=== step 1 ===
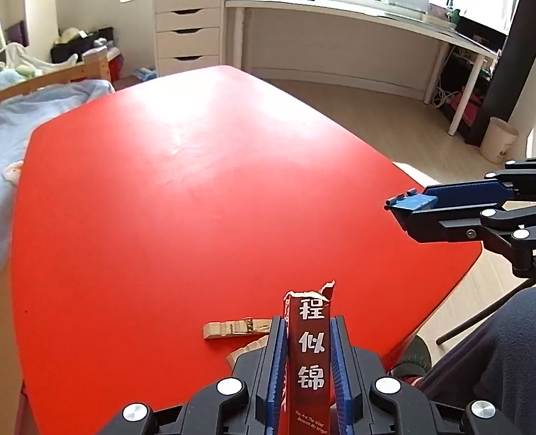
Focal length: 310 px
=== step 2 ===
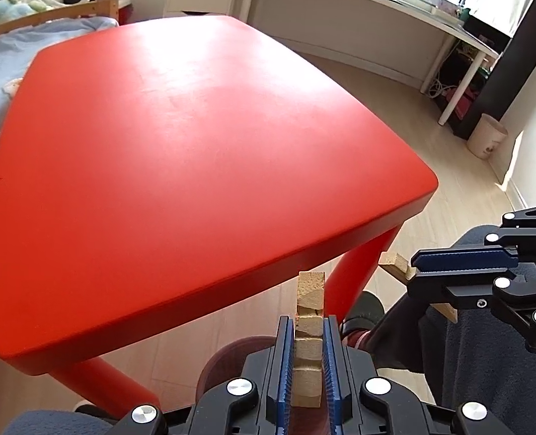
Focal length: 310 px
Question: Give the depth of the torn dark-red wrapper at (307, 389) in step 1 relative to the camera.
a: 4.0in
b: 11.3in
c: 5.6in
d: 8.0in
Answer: a: 4.0in

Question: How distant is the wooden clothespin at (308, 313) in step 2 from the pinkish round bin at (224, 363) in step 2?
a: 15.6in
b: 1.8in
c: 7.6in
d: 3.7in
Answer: a: 15.6in

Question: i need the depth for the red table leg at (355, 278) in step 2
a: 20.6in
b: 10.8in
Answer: a: 20.6in

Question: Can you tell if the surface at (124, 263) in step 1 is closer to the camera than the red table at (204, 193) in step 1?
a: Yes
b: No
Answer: a: Yes

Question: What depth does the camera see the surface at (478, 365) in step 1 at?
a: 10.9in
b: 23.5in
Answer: a: 10.9in

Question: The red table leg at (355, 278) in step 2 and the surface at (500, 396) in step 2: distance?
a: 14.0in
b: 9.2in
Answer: a: 14.0in

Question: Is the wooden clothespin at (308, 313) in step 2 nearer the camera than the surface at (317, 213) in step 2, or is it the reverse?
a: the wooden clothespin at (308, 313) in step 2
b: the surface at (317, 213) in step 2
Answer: a: the wooden clothespin at (308, 313) in step 2

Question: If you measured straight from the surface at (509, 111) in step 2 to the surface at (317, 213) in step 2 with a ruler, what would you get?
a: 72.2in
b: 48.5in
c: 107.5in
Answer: a: 72.2in

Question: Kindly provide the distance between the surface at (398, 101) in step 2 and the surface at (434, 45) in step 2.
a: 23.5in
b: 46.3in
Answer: a: 23.5in

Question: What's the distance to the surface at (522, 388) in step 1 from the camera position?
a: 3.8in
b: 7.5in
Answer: b: 7.5in

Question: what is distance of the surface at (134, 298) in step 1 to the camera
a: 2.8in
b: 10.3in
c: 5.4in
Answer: b: 10.3in

